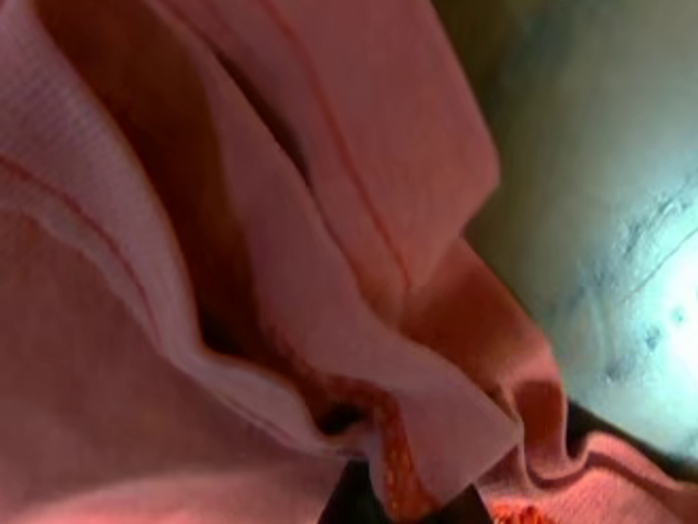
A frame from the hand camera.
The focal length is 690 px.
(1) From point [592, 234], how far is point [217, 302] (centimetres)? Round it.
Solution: Estimated: 5 cm.
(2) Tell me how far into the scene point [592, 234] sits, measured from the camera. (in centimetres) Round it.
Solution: Depth: 8 cm.
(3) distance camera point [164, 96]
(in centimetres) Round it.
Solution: 8 cm, roughly.
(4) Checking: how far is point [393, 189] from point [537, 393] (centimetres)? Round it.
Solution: Best guess: 3 cm.
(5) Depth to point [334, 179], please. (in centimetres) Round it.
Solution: I'd estimate 8 cm.
